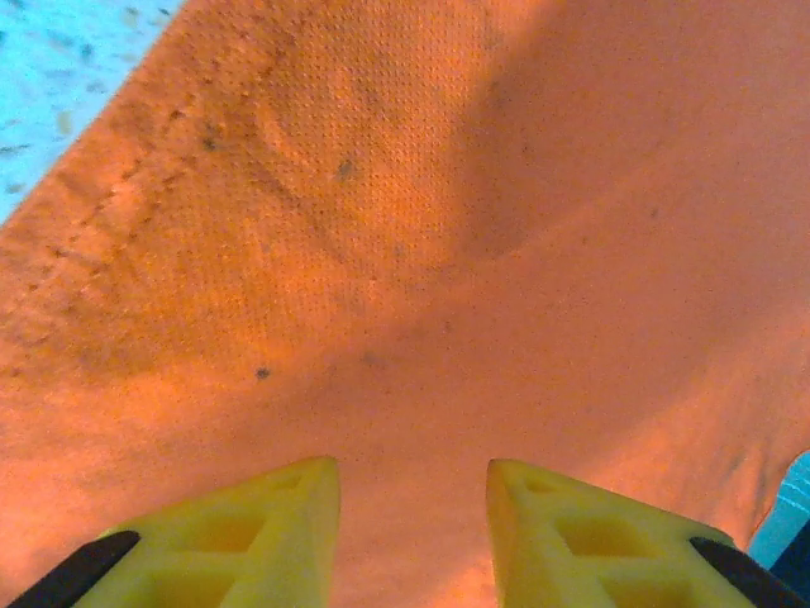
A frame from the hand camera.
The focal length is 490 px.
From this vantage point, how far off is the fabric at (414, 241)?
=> Measured from the camera, the fabric is 120mm away.
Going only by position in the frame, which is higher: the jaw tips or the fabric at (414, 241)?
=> The fabric at (414, 241) is higher in the frame.
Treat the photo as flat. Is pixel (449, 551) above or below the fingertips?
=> Pixel (449, 551) appears below the fingertips in the photo.
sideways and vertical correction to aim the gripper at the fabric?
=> In the plane normal to the approach direction, the tool must move to align with the fabric by 0mm right and 32mm up.
